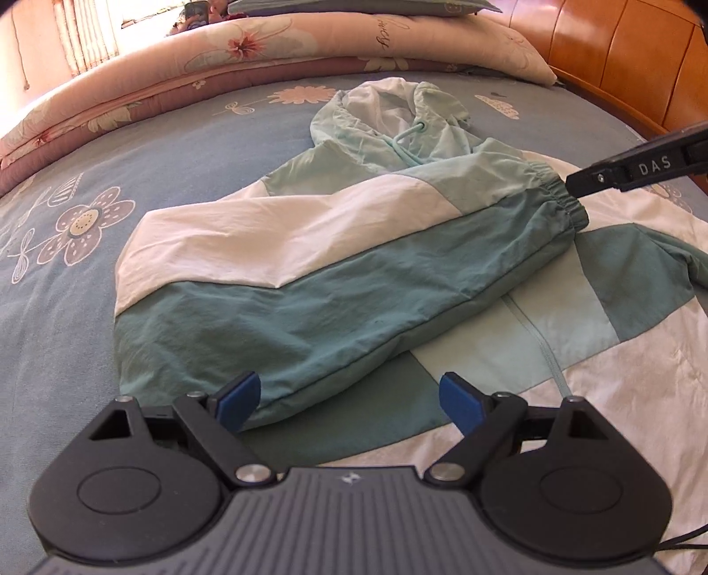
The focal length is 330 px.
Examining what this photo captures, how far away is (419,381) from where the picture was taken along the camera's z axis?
0.194 metres

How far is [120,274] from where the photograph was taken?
19.7cm

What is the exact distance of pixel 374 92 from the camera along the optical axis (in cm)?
41.4

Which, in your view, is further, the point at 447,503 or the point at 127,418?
the point at 127,418

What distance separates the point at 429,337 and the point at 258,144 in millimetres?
363

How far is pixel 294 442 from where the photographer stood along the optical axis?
0.169 m

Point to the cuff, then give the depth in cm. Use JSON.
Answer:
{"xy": [557, 199], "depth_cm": 25.7}

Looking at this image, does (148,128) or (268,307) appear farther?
(148,128)

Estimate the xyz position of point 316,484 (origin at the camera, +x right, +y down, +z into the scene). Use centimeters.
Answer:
(-0.7, 3.5, 5.6)

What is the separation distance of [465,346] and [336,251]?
11.5 cm

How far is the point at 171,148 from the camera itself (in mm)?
443

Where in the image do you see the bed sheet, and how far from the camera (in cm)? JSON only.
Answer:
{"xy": [88, 146], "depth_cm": 56.0}

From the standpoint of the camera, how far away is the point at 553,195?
260 millimetres

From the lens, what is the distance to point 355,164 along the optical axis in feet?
1.031

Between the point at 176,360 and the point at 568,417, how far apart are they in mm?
180

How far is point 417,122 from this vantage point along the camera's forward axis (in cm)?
35.7

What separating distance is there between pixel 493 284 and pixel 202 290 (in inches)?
7.80

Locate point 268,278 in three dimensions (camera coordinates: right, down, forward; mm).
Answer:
(-59, -14, 232)

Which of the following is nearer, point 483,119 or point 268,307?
point 268,307

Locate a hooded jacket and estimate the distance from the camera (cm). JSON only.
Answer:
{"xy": [336, 283], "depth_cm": 22.7}
